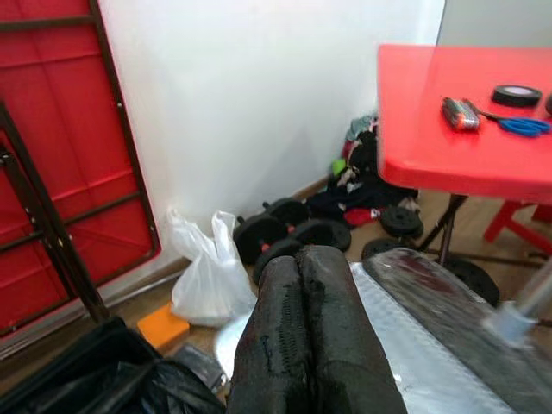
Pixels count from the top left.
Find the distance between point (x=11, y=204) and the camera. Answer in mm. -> 742 mm
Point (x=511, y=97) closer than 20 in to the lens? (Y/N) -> N
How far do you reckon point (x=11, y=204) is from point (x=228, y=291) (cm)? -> 57.6 cm
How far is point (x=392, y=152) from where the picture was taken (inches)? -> 19.9 in
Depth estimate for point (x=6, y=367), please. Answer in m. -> 0.938 m
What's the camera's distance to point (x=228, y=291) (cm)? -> 104.5 cm
